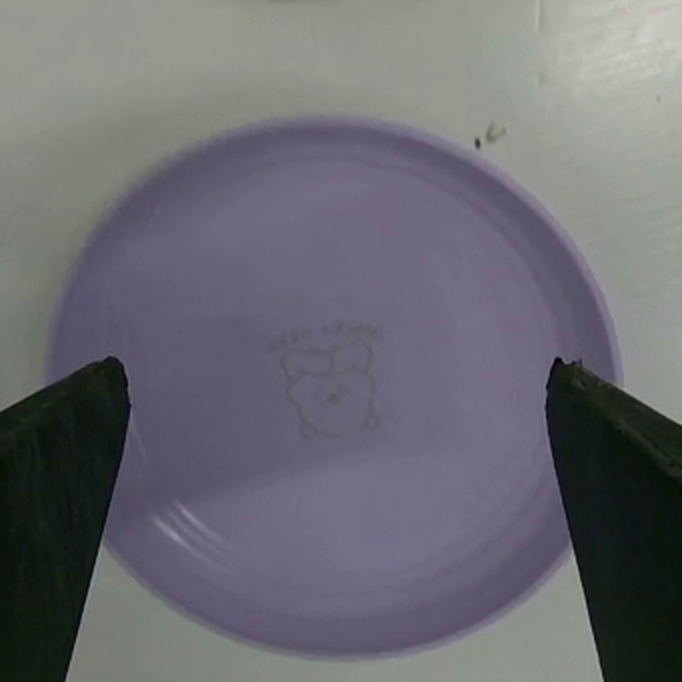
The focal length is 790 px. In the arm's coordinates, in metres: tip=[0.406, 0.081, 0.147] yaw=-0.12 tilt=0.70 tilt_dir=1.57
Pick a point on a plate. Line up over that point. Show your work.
Plate: pixel (337, 305)
Where the gripper would land: (387, 271)
Gap right in the picture ≈ -0.019 m
Gap up in the picture ≈ -0.012 m
Picture right, in the arm's axes = (cos(yaw), sin(yaw)) = (cos(-0.12), sin(-0.12)) = (0.993, -0.120)
Picture up, in the arm's axes = (-sin(yaw), cos(yaw)) = (0.120, 0.993)
Move = gap right * picture right + gap up * picture up = -0.019 * (0.993, -0.120) + (-0.012) * (0.120, 0.993) = (-0.020, -0.010) m
Target = tip + move = (0.406, 0.081) + (-0.020, -0.010) = (0.386, 0.071) m
Distance to move = sqrt((-0.020)^2 + (-0.010)^2) = 0.022 m
Lined up already (within 0.02 m)? 0.022 >= 0.02, so no
